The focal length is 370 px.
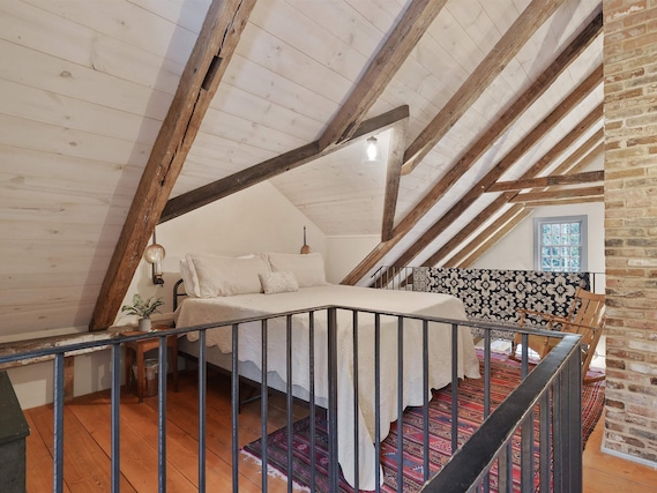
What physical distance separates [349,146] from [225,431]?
2.40m

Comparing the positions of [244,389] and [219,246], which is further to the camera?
[219,246]

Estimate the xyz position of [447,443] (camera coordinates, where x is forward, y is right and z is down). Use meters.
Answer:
(2.32, 0.76, 1.26)

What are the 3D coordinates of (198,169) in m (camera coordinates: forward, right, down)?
(2.69, -0.95, -0.56)

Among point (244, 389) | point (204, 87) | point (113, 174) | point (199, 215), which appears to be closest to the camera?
point (204, 87)

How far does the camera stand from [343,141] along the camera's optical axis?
2.72 meters

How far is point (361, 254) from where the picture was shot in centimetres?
487

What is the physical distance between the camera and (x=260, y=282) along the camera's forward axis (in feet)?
11.9

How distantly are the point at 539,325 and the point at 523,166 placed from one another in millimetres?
2137

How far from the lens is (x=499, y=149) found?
4073 mm

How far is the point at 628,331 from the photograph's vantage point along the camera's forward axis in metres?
1.99

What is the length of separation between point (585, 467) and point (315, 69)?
270cm

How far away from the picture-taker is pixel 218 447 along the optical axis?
7.58ft

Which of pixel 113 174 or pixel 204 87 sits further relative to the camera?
pixel 113 174

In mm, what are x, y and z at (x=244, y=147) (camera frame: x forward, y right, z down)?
(2570, -585, -693)

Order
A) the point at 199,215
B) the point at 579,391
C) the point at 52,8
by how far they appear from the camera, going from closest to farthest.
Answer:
the point at 579,391 < the point at 52,8 < the point at 199,215

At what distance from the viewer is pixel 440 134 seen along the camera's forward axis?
3096 millimetres

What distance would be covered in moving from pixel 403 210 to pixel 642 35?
8.07 feet

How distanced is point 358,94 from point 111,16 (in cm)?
140

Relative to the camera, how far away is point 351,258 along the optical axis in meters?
4.98

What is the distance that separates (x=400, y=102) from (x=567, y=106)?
224cm

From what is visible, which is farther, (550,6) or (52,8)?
(550,6)

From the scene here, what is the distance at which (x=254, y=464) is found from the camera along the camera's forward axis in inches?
84.4
